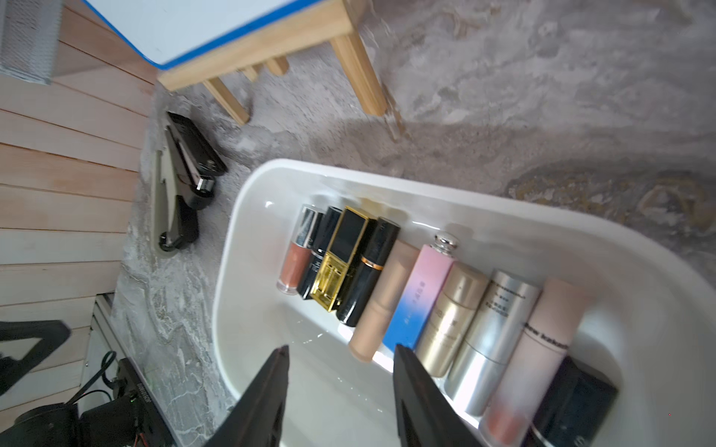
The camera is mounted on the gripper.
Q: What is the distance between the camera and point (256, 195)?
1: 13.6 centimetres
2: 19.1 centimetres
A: 2
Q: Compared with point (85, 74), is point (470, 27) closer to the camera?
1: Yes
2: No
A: 1
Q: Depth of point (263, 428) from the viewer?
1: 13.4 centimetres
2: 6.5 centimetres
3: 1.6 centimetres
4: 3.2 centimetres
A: 2
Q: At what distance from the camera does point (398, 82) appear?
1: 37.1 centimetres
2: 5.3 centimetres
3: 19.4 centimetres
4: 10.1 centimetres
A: 3
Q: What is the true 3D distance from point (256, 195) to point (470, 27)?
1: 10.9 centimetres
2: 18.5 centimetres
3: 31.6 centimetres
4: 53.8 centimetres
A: 2
